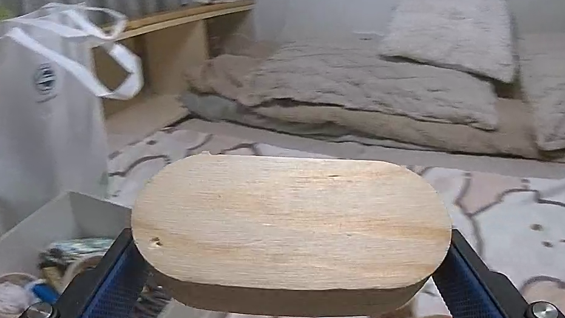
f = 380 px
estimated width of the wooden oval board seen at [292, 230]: 4.6 cm.
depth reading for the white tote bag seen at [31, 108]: 43.0 cm.
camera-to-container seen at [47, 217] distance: 43.8 cm.
